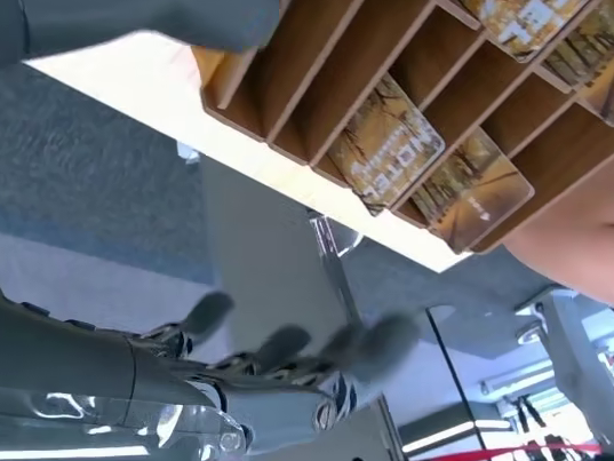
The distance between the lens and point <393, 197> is two hundred forty-three millimetres.
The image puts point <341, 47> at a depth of two hundred forty-three millimetres.
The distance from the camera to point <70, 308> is one thousand nine hundred twenty-one millimetres.
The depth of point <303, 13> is two hundred thirty-six millimetres.
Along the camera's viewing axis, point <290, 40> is two hundred forty-one millimetres out.
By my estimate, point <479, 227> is two hundred fifty-five millimetres from the camera.
